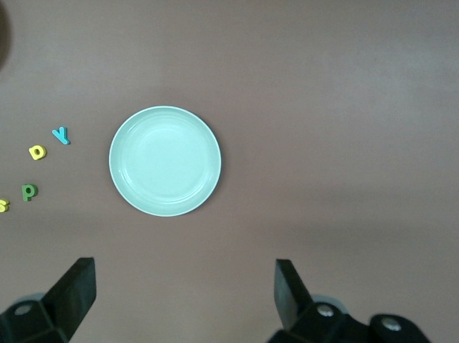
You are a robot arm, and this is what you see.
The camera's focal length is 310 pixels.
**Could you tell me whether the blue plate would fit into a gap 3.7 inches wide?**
No.

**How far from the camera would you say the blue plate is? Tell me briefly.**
22.1 inches.

